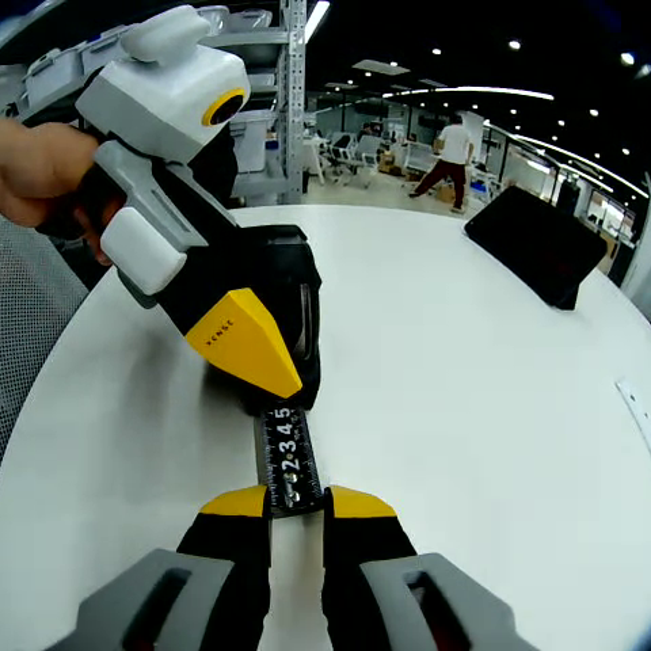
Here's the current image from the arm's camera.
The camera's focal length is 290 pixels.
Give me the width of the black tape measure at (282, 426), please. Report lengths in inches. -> 0.8 inches
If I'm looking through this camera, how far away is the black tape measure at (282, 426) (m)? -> 0.138 metres
